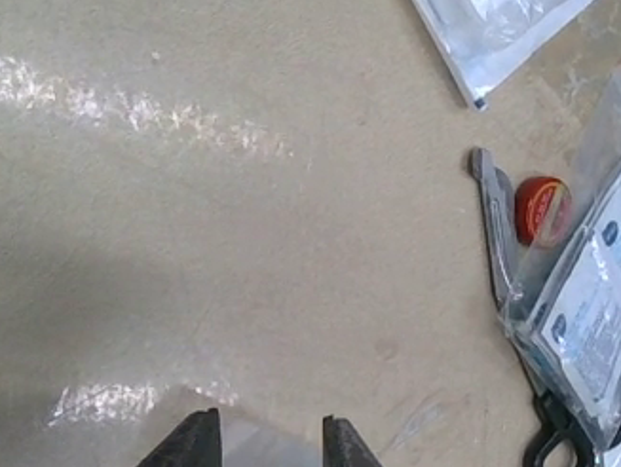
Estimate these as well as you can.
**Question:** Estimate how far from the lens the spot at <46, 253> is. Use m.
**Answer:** 0.176 m

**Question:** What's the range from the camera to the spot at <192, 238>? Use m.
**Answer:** 0.197 m

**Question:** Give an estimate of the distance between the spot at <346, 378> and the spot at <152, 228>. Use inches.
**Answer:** 3.1 in

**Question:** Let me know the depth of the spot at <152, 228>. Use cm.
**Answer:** 19.1 cm

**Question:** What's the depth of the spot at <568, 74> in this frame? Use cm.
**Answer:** 27.6 cm

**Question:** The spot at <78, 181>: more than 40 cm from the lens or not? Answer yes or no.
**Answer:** No

